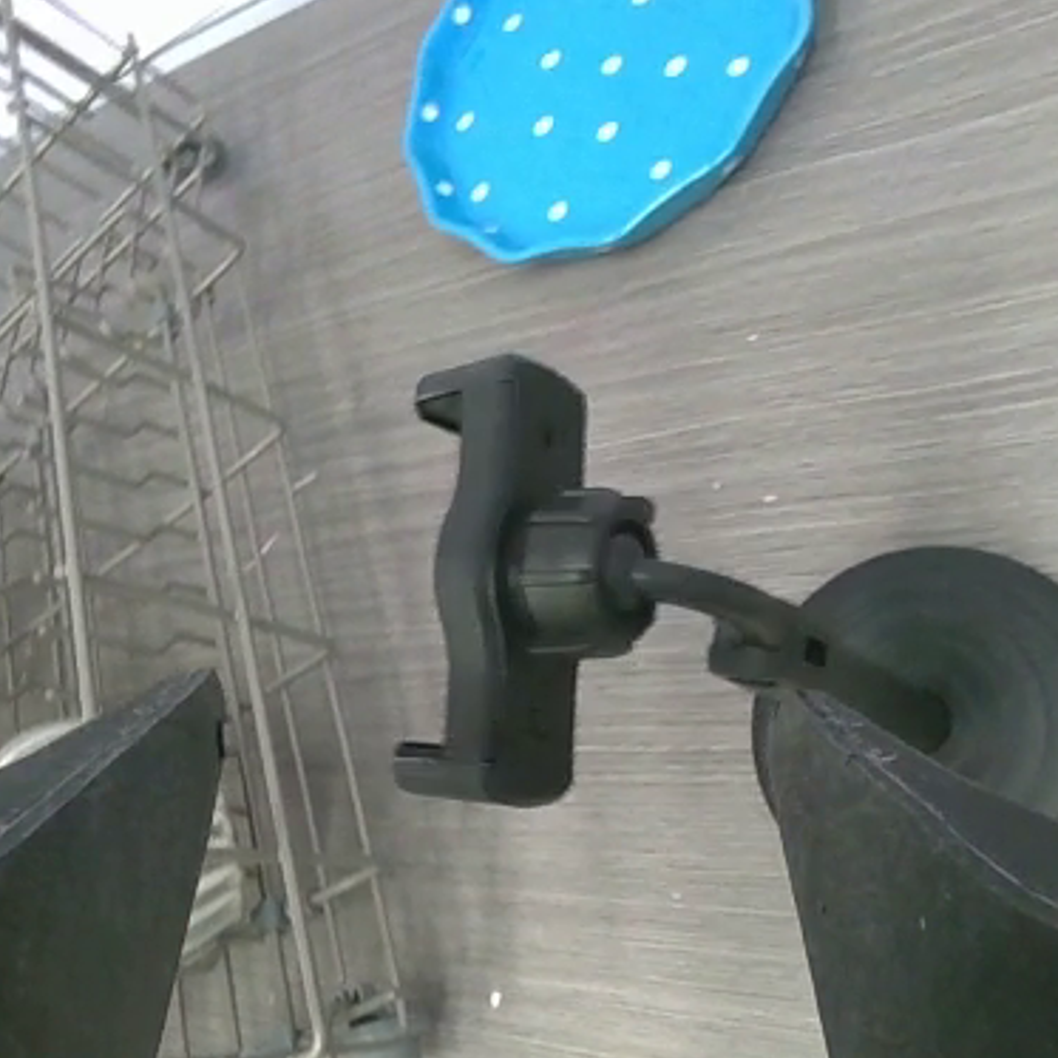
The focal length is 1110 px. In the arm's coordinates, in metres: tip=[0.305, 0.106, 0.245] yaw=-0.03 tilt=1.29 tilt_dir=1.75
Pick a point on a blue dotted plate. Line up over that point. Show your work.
Blue dotted plate: at (611, 52)
Going straight down, the gripper lands at: (947, 860)
Offset right in the picture ~ -0.091 m
Offset up in the picture ~ 0.338 m
Picture right, in the arm's axes = (cos(yaw), sin(yaw)) = (cos(-0.03), sin(-0.03)) = (1.000, -0.030)
Picture up, in the arm's axes = (-sin(yaw), cos(yaw)) = (0.030, 1.000)
Move = offset right * picture right + offset up * picture up = -0.091 * (1.000, -0.030) + 0.338 * (0.030, 1.000) = (-0.081, 0.341) m
Goal = tip + move = (0.305, 0.106) + (-0.081, 0.341) = (0.224, 0.447) m
Length of the move = sqrt((-0.081)**2 + 0.341**2) = 0.350 m
Already lined up (within 0.02 m)? 0.350 >= 0.02, so no
